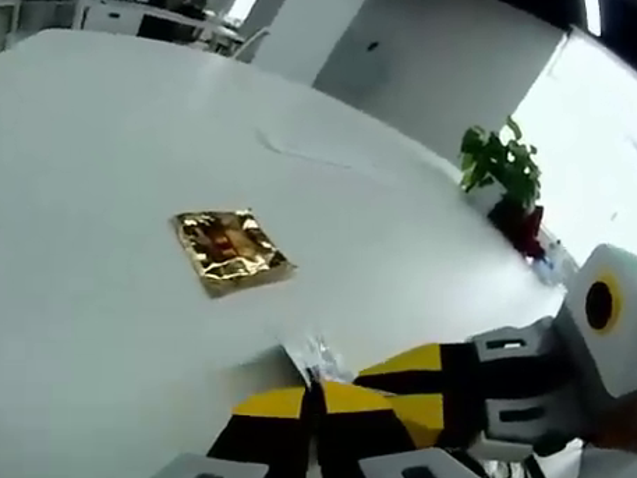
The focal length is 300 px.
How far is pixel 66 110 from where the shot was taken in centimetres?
18.4

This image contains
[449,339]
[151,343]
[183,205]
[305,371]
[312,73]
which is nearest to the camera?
[151,343]

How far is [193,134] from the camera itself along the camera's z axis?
265 millimetres

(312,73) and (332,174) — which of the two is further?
(312,73)

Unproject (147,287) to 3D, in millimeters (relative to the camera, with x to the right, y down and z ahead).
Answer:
(-85, 24, 128)

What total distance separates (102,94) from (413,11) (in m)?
3.417

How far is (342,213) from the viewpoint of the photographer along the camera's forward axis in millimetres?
300

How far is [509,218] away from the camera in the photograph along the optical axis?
91.7cm

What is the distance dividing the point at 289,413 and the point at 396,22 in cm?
358.2

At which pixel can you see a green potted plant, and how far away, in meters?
(494, 167), 0.841 meters

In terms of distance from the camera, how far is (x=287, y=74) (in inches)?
98.64

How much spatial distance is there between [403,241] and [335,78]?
11.110 feet

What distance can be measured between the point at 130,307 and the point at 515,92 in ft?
9.438

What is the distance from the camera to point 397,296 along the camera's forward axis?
241 mm

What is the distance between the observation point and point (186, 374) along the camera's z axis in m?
0.109

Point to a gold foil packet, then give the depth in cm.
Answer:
[227, 251], 17.5 cm

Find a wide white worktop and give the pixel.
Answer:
(29, 234)

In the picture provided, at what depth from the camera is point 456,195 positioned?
0.819 meters

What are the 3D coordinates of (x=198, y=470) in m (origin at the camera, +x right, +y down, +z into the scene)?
(-0.026, 0.052, 0.047)

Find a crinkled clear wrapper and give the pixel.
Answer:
(319,363)

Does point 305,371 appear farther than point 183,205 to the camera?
No
